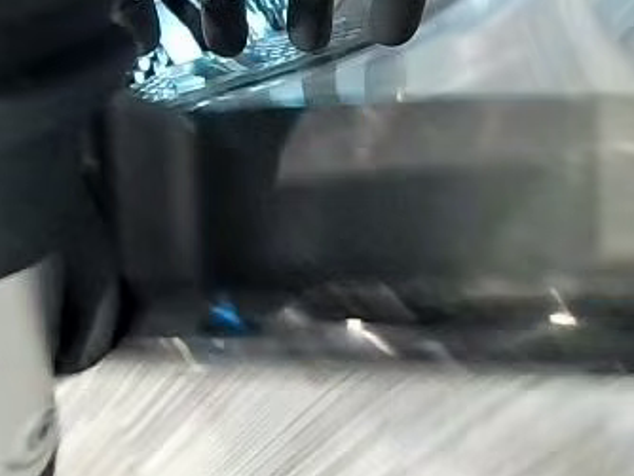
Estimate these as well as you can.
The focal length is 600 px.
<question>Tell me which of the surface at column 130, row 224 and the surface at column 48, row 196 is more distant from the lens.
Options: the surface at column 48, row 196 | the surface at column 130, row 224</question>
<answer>the surface at column 130, row 224</answer>
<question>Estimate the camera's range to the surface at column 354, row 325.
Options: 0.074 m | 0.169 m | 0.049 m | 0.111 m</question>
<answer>0.111 m</answer>
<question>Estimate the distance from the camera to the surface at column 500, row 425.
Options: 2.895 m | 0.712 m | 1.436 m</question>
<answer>0.712 m</answer>
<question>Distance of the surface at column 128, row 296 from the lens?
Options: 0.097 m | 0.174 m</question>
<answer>0.097 m</answer>
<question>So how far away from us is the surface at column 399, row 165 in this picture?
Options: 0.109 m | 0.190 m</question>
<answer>0.109 m</answer>
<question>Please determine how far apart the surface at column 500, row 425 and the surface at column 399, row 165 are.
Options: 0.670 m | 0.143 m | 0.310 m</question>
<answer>0.670 m</answer>
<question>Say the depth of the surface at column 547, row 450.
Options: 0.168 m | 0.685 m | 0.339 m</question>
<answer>0.685 m</answer>
